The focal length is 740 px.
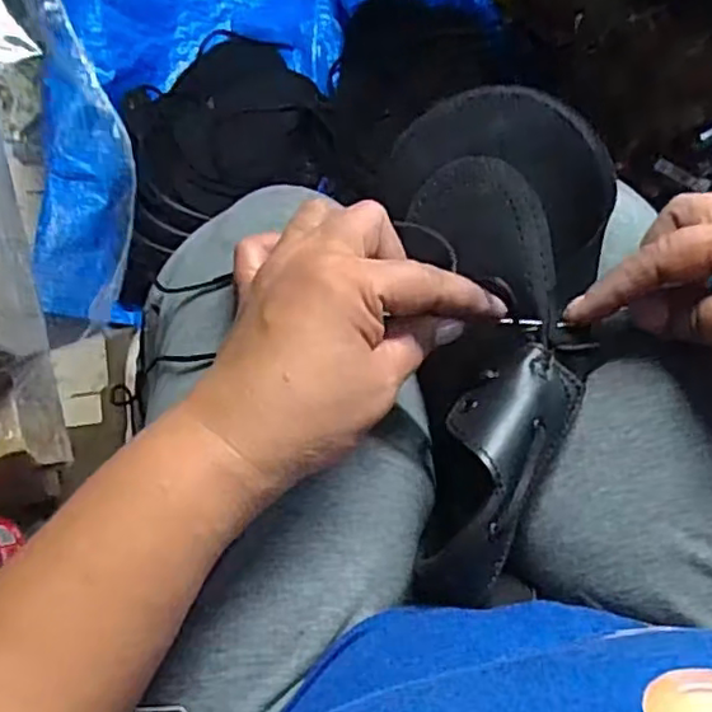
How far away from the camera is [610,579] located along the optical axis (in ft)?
0.988

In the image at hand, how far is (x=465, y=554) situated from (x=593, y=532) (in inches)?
2.35

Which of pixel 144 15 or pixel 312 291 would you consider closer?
pixel 312 291

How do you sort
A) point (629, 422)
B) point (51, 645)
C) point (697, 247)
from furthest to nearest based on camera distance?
point (629, 422) > point (697, 247) > point (51, 645)

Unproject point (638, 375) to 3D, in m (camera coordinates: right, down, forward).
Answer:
(0.119, 0.008, 0.312)

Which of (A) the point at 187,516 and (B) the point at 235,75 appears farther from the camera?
(B) the point at 235,75

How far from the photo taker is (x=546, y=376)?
30.5 centimetres

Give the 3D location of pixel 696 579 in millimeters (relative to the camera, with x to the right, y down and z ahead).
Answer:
(133, 87, 290)

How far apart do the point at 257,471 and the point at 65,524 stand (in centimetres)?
6.5

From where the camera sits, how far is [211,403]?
25.6 centimetres

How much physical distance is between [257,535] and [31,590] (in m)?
0.095

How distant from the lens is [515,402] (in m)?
0.296

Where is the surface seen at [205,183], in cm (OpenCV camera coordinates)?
(-16.0, -18.3, 78.7)

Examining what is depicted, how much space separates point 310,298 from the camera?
0.856ft

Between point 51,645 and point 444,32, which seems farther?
point 444,32

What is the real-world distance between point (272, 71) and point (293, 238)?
60.2 cm

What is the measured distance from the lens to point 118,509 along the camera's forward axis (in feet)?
0.790

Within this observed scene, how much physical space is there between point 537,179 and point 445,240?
48mm

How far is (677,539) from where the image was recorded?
29.4 centimetres

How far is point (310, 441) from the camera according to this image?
25.8 centimetres

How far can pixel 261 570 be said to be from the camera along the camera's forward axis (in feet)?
0.975

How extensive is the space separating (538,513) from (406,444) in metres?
0.065

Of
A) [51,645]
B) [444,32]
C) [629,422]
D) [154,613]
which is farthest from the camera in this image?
[444,32]
